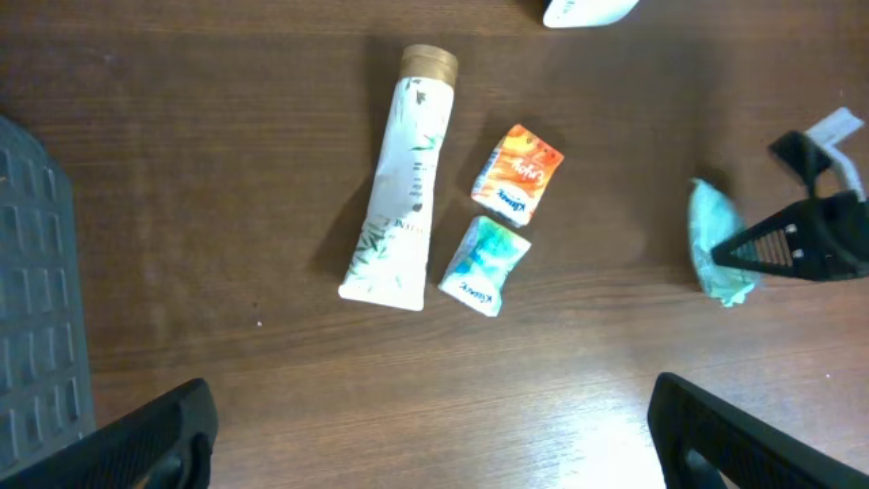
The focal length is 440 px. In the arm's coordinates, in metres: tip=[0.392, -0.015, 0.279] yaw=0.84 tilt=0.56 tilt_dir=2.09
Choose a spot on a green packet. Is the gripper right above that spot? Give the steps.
Green packet: at (493, 249)
Spot straight below the gripper: (368, 309)
Error right in the image ≈ 0.100 m
Error up in the image ≈ 0.052 m
Image right, in the arm's axes = (cos(yaw), sin(yaw)) = (cos(0.84), sin(0.84)) = (0.667, 0.745)
Image up, in the arm's axes = (-sin(yaw), cos(yaw)) = (-0.745, 0.667)
Move = error right * image right + error up * image up = 0.100 * (0.667, 0.745) + 0.052 * (-0.745, 0.667) = (0.028, 0.109) m
New position = tip + move = (0.392, -0.015) + (0.028, 0.109) = (0.420, 0.094) m
Distance to move = sqrt(0.028^2 + 0.109^2) = 0.113 m
Lined up (within 0.02 m)? 0.113 >= 0.02, so no
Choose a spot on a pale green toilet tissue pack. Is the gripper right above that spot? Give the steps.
Pale green toilet tissue pack: at (716, 223)
Spot straight below the gripper: (368, 309)
Error right in the image ≈ 0.327 m
Error up in the image ≈ 0.083 m
Image right, in the arm's axes = (cos(yaw), sin(yaw)) = (cos(0.84), sin(0.84)) = (0.667, 0.745)
Image up, in the arm's axes = (-sin(yaw), cos(yaw)) = (-0.745, 0.667)
Move = error right * image right + error up * image up = 0.327 * (0.667, 0.745) + 0.083 * (-0.745, 0.667) = (0.156, 0.299) m
New position = tip + move = (0.392, -0.015) + (0.156, 0.299) = (0.548, 0.284) m
Distance to move = sqrt(0.156^2 + 0.299^2) = 0.337 m
Lined up (within 0.02 m)? 0.337 >= 0.02, so no
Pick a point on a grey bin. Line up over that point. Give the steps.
Grey bin: at (46, 401)
Spot straight below the gripper: (368, 309)
Error right in the image ≈ -0.194 m
Error up in the image ≈ -0.050 m
Image right, in the arm's axes = (cos(yaw), sin(yaw)) = (cos(0.84), sin(0.84)) = (0.667, 0.745)
Image up, in the arm's axes = (-sin(yaw), cos(yaw)) = (-0.745, 0.667)
Move = error right * image right + error up * image up = -0.194 * (0.667, 0.745) + (-0.050) * (-0.745, 0.667) = (-0.092, -0.178) m
New position = tip + move = (0.392, -0.015) + (-0.092, -0.178) = (0.300, -0.193) m
Distance to move = sqrt((-0.092)^2 + (-0.178)^2) = 0.200 m
Lined up to begin with (within 0.02 m)? 0.200 >= 0.02, so no
